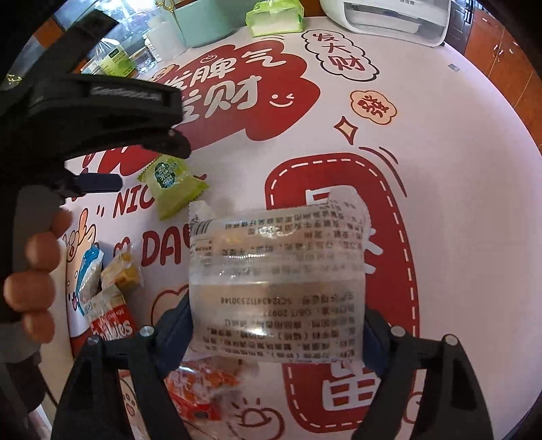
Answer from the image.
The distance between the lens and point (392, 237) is 120 millimetres.
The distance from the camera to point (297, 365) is 109 millimetres.
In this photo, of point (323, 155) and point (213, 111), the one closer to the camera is point (323, 155).
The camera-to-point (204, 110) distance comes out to 193 millimetres.
